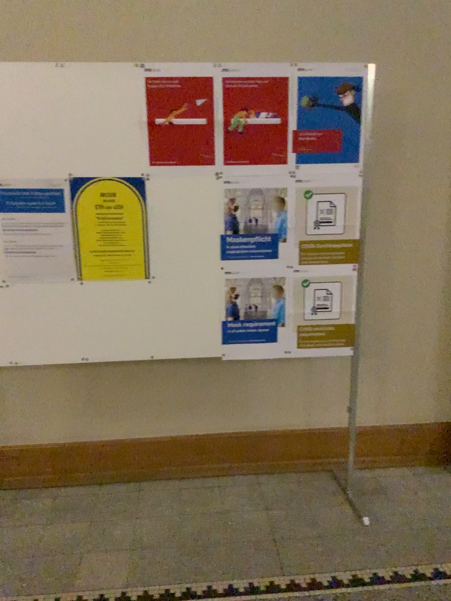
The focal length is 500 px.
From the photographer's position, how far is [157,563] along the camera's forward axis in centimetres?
198

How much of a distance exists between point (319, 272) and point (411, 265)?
603mm

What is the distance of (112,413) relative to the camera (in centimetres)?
250

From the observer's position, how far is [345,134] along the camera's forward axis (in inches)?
79.7

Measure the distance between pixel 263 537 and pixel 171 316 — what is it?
3.33 ft

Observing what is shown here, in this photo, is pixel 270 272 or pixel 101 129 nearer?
pixel 101 129

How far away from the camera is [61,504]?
2346mm

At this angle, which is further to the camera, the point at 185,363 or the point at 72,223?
the point at 185,363

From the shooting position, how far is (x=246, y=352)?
2201 millimetres

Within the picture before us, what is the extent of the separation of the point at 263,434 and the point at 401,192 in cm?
139

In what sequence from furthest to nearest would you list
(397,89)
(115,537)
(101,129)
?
(397,89) > (115,537) > (101,129)

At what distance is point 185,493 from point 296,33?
219 cm

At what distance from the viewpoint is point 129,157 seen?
1.97 m

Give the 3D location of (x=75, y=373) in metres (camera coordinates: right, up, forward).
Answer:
(-0.73, -0.39, 2.44)

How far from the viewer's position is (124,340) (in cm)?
215

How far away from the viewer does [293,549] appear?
2045 millimetres

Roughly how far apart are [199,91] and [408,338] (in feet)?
5.18

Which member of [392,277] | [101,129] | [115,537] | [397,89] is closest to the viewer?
[101,129]

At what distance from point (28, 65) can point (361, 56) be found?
4.64 ft

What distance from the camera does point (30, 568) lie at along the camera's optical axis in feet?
6.46

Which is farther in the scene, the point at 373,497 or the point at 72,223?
the point at 373,497

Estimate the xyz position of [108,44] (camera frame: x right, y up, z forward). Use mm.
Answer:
(-498, 1067, 2125)

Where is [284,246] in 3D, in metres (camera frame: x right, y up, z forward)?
(0.25, 0.20, 2.11)
